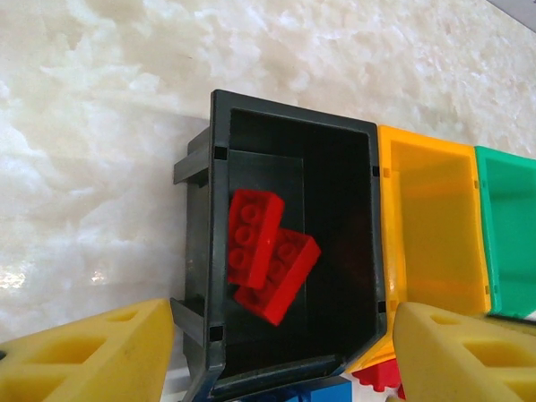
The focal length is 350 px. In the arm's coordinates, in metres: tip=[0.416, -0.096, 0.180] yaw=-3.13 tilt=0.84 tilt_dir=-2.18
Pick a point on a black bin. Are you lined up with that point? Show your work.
Black bin: pixel (214, 196)
Going straight down, the gripper lands at: (146, 283)
Error right in the image ≈ 0.012 m
Error up in the image ≈ 0.046 m
Image right, in the arm's axes = (cos(yaw), sin(yaw)) = (cos(-3.13), sin(-3.13)) = (-1.000, -0.012)
Image up, in the arm's axes = (-sin(yaw), cos(yaw)) = (0.012, -1.000)
Move = error right × image right + error up × image up = 0.012 × (-1.000, -0.012) + 0.046 × (0.012, -1.000) = (-0.011, -0.046) m
Goal = tip + move = (0.416, -0.096) + (-0.011, -0.046) = (0.405, -0.142) m
Length of the move = √((-0.011)² + (-0.046)²) = 0.047 m
Lined up (within 0.02 m)? 0.047 ≥ 0.02, so no
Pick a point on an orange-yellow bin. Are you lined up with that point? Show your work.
Orange-yellow bin: pixel (430, 223)
Going straight down, the gripper lands at: (146, 283)
Error right in the image ≈ 0.243 m
Error up in the image ≈ 0.050 m
Image right, in the arm's axes = (cos(yaw), sin(yaw)) = (cos(-3.13), sin(-3.13)) = (-1.000, -0.012)
Image up, in the arm's axes = (-sin(yaw), cos(yaw)) = (0.012, -1.000)
Move = error right × image right + error up × image up = 0.243 × (-1.000, -0.012) + 0.050 × (0.012, -1.000) = (-0.242, -0.053) m
Goal = tip + move = (0.416, -0.096) + (-0.242, -0.053) = (0.174, -0.149) m
Length of the move = √((-0.242)² + (-0.053)²) = 0.248 m
Lined up (within 0.02 m)? 0.248 ≥ 0.02, so no
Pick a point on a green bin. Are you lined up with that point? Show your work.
Green bin: pixel (511, 232)
Going straight down, the gripper lands at: (146, 283)
Error right in the image ≈ 0.362 m
Error up in the image ≈ 0.047 m
Image right, in the arm's axes = (cos(yaw), sin(yaw)) = (cos(-3.13), sin(-3.13)) = (-1.000, -0.012)
Image up, in the arm's axes = (-sin(yaw), cos(yaw)) = (0.012, -1.000)
Move = error right × image right + error up × image up = 0.362 × (-1.000, -0.012) + 0.047 × (0.012, -1.000) = (-0.361, -0.051) m
Goal = tip + move = (0.416, -0.096) + (-0.361, -0.051) = (0.055, -0.147) m
Length of the move = √((-0.361)² + (-0.051)²) = 0.365 m
Lined up (within 0.02 m)? 0.365 ≥ 0.02, so no
